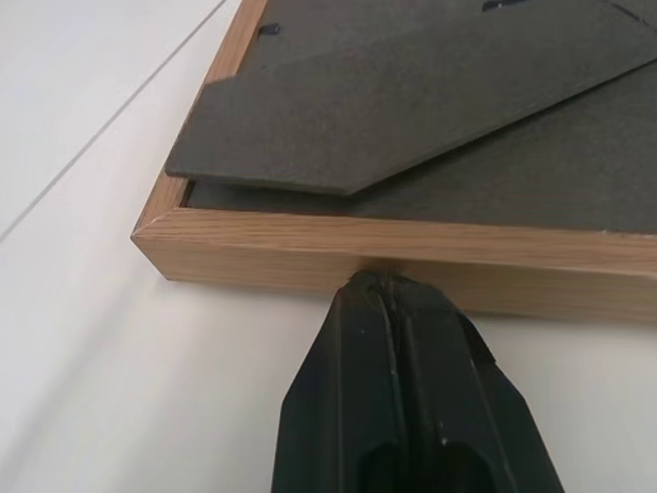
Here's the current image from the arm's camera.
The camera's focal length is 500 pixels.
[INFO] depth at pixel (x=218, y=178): 10.8 cm
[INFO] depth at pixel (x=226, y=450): 11.4 cm
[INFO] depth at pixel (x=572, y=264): 9.1 cm
